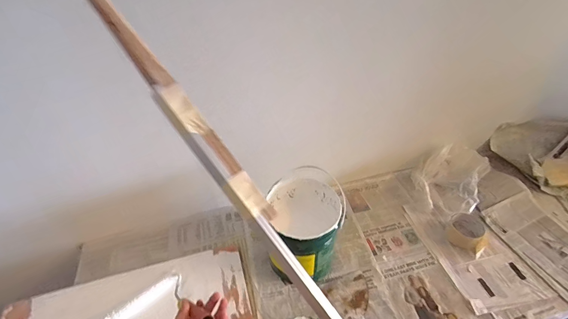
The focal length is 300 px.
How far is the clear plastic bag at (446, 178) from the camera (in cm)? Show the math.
Edge pixels: (412, 172), (488, 172)
True size ≈ 22.6 cm
Size in the image = 488 - 412 = 76 px
Depth = focal length * true size / size in the image = 300 * 22.6 / 76 = 89.2 cm
